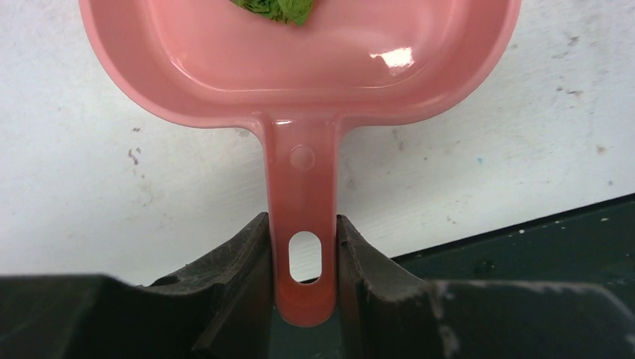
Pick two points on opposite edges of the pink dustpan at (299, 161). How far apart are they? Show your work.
True span ≈ 12.0 cm
Edges: (299, 27), (299, 324)
Span in the image = 324 − 27 = 297 px
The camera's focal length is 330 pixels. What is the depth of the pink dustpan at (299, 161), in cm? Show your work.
Depth = focal length × true span ÷ span in the image = 330 × 12.0 ÷ 297 = 13.3 cm
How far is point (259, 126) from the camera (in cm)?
10.9
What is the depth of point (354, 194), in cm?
19.8
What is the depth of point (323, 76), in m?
0.14
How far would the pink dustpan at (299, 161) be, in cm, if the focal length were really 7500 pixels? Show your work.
Depth = focal length × true span ÷ span in the image = 7500 × 12.0 ÷ 297 = 303.0 cm
